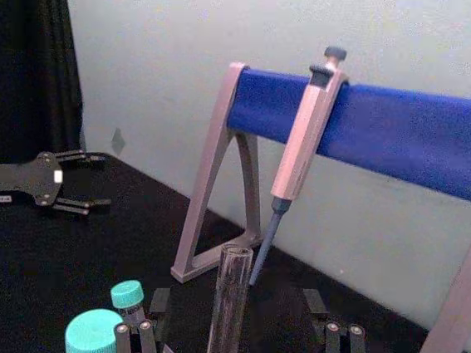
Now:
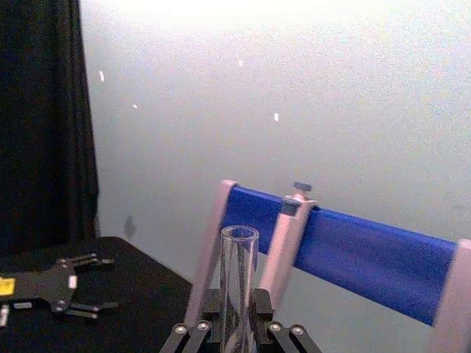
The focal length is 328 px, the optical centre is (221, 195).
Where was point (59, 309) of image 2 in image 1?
[44, 203]
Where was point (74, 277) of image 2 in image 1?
[59, 172]
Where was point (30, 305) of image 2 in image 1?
[10, 198]
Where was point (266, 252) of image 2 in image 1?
[285, 141]
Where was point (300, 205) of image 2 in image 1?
[332, 75]
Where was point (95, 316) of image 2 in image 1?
[85, 212]
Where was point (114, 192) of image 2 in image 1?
[100, 103]
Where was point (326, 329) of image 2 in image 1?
[334, 236]
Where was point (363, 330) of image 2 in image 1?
[375, 234]
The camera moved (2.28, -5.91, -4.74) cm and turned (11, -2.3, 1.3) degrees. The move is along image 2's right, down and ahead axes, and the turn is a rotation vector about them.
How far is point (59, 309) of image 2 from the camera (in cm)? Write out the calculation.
Same point in image 1: (44, 203)
Lens distortion: small
Without the rotation = (44, 203) rotated by (-11, 2.3, -1.3) degrees = (58, 270)
Shift in y = 270 - 309 = -39 px
Pixels from centre = 270 - 195 = 75 px
Depth = (focal length * move down - pixels from centre * move ahead) / shift = (328 * (-5.91) - 75 * (-4.74)) / (-39) = (-1938.48 - (-355.5)) / (-39) = -1582.98 / (-39) = 40.6 cm
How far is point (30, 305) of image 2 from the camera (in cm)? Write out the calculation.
Same point in image 1: (10, 198)
Lens distortion: small
Without the rotation = (10, 198) rotated by (-11, 2.3, -1.3) degrees = (25, 266)
Shift in y = 266 - 305 = -39 px
Pixels from centre = 266 - 195 = 71 px
Depth = (focal length * move down - pixels from centre * move ahead) / shift = (328 * (-5.91) - 71 * (-4.74)) / (-39) = (-1938.48 - (-336.54)) / (-39) = -1601.94 / (-39) = 41.1 cm
